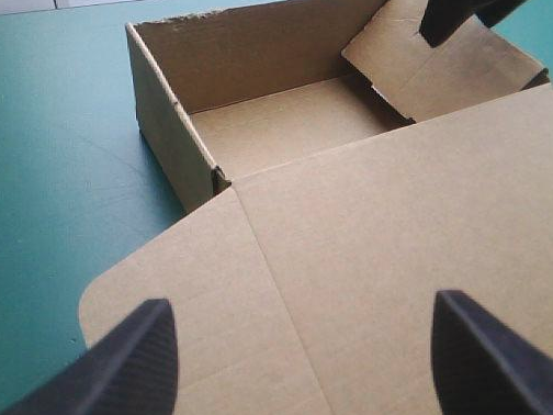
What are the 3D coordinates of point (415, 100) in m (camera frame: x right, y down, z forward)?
(0.128, -0.099, 0.492)

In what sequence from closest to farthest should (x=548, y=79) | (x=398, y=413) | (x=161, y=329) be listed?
(x=161, y=329) < (x=398, y=413) < (x=548, y=79)

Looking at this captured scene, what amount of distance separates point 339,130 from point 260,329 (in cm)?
27.9

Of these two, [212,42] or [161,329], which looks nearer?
[161,329]

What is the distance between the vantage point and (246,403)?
0.26 meters

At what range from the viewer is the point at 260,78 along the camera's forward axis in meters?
0.52

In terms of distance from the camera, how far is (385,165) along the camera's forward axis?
346 mm

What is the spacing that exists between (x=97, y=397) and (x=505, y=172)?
1.109 ft

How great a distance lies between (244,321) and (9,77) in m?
0.38

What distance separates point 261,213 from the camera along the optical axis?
0.31 metres

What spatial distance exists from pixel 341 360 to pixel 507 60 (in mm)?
300

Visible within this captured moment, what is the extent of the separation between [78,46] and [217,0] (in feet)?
0.61

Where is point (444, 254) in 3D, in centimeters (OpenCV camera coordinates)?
(10.0, 2.8, 32.1)

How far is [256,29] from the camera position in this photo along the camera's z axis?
476 mm

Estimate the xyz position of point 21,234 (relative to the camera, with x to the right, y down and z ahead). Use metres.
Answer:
(-0.181, 0.019, 0.398)

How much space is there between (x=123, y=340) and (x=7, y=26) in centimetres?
58.7

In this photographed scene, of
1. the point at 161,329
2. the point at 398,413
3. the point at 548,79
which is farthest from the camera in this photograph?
the point at 548,79

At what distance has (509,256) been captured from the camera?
33.0 centimetres

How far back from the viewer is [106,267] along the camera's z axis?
1.254ft

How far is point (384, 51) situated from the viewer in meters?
0.52

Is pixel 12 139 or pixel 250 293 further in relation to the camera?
pixel 12 139

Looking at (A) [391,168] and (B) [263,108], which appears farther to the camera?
(B) [263,108]

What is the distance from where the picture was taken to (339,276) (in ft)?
0.98
